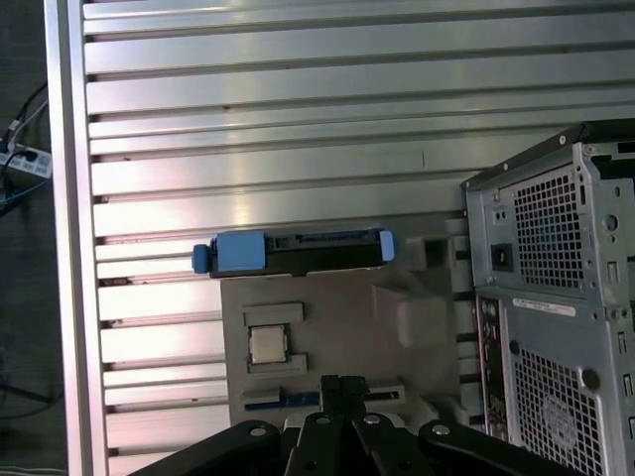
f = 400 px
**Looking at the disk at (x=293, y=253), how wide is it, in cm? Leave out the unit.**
2.3

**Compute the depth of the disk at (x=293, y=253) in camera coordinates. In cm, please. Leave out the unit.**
22.3

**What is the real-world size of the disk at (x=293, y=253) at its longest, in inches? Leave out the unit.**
4.3

